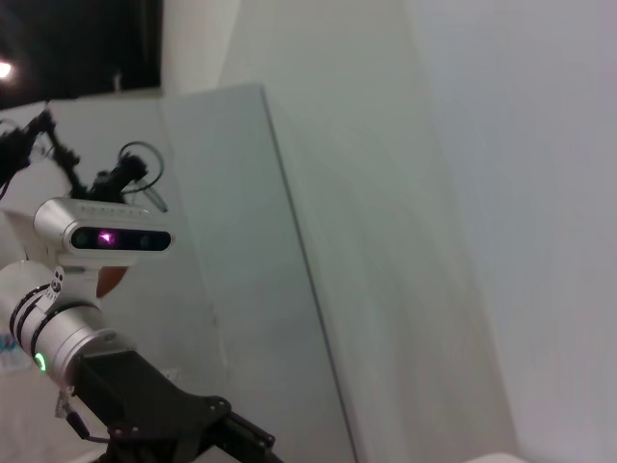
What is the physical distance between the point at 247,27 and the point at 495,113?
57.68 inches

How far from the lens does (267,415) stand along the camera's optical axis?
1.995m

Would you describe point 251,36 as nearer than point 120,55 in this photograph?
Yes

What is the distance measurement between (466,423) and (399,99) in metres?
0.664

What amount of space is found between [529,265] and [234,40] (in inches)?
67.08

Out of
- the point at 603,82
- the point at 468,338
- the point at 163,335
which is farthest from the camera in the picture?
the point at 163,335

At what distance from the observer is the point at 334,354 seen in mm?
1935

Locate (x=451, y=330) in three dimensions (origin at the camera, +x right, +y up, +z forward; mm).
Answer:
(271, -193, 1164)

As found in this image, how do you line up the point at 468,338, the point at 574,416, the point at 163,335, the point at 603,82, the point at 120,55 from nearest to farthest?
the point at 603,82 → the point at 574,416 → the point at 468,338 → the point at 163,335 → the point at 120,55

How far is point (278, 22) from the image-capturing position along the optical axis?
5.572 feet

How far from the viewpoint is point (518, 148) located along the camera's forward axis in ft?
2.193

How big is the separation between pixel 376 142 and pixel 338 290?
1.960 ft

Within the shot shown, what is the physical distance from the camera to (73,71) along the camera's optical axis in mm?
4520

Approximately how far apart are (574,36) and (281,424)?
5.583ft

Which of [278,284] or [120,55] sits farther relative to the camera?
[120,55]

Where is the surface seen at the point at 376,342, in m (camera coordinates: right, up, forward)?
(0.163, -0.293, 1.555)

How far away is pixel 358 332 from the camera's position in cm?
167.8

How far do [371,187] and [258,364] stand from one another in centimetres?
90.1

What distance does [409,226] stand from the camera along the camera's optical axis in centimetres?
123.5

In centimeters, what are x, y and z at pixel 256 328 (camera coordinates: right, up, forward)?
(-19.9, -32.7, 200.0)

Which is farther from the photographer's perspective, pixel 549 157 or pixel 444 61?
pixel 444 61

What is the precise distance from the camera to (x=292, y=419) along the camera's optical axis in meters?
2.002

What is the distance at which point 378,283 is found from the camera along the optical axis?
4.770ft
